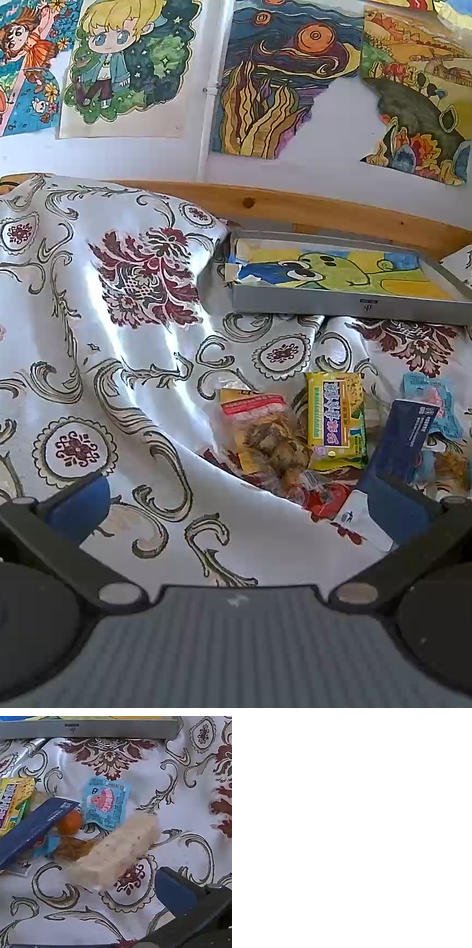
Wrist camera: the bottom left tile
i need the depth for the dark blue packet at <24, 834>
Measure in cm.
28.9 cm
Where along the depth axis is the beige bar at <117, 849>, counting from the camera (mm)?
273 mm
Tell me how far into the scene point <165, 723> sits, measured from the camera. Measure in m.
0.441 m
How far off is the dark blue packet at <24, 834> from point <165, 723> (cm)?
30.2 cm
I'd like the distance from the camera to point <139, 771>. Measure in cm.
41.3 cm
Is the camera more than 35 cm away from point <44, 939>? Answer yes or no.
no
